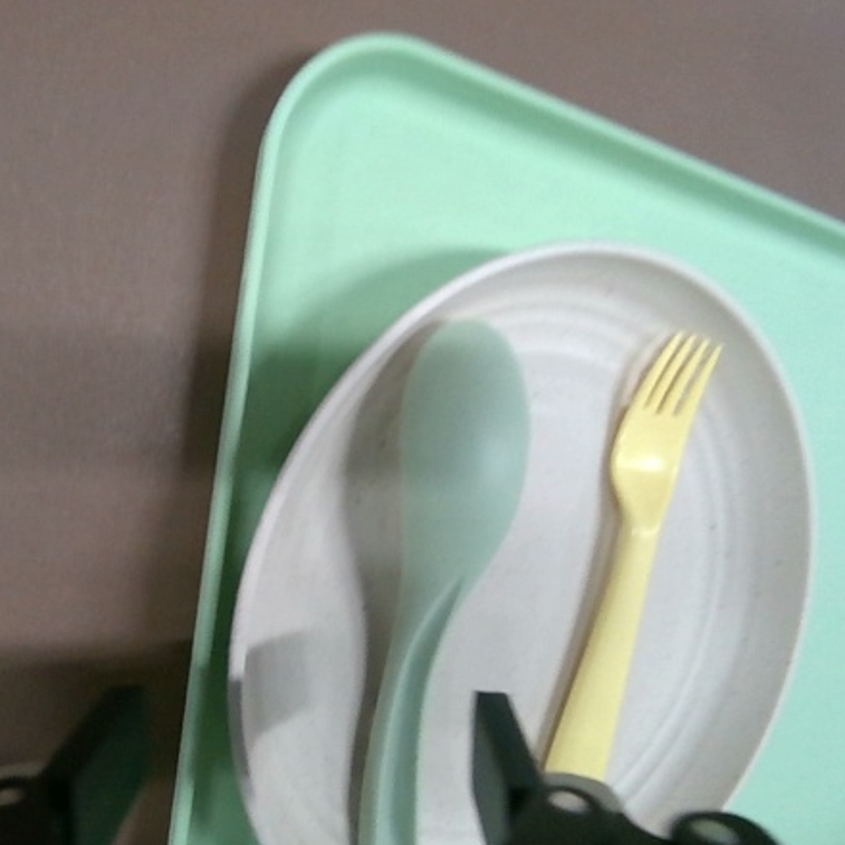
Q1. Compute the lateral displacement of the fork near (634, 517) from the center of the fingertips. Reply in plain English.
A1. It's 9.6 centimetres right.

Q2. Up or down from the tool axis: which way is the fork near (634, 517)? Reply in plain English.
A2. It's up in the gripper's frame.

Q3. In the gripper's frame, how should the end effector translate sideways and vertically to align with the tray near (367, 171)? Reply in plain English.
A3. Shift 1.4 centimetres right and 13.2 centimetres up.

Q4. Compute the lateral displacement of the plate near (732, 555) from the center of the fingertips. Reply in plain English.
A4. It's 13.9 centimetres right.

